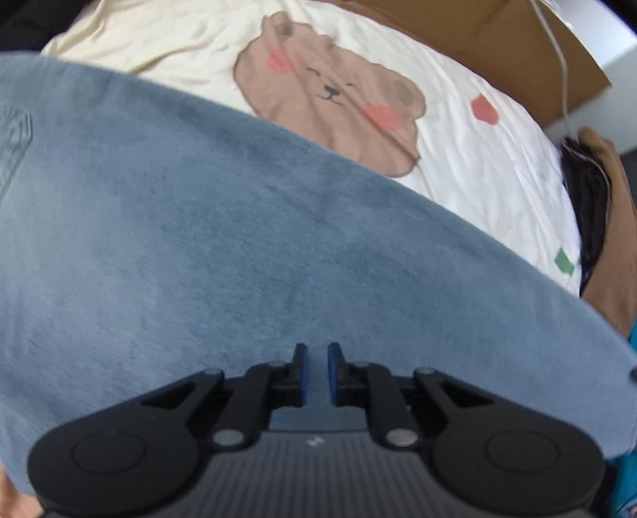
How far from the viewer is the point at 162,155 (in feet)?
0.550

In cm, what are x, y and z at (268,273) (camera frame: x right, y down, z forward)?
(-3.1, -0.3, 18.1)

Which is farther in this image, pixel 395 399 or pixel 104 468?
pixel 395 399

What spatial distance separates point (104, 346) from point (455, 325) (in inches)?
9.62

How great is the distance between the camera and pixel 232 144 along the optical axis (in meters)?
0.184

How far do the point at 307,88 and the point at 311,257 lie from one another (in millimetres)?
168

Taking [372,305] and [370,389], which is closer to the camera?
[370,389]

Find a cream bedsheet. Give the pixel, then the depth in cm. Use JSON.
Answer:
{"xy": [497, 179], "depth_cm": 30.0}

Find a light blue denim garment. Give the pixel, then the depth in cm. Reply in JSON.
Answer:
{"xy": [238, 259], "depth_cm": 17.6}

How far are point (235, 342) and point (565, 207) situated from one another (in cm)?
52.3

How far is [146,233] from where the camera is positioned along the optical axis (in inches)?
6.22

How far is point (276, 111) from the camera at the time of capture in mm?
215

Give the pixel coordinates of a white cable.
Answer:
[557,52]

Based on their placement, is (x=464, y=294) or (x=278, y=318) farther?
(x=464, y=294)

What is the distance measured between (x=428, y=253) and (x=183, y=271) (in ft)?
0.567

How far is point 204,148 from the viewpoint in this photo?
0.179 meters

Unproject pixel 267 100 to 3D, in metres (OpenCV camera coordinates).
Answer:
(-0.043, -0.151, 0.215)

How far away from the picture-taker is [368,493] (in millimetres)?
43

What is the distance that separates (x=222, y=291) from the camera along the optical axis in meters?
0.169

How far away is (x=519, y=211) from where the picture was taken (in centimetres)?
30.3
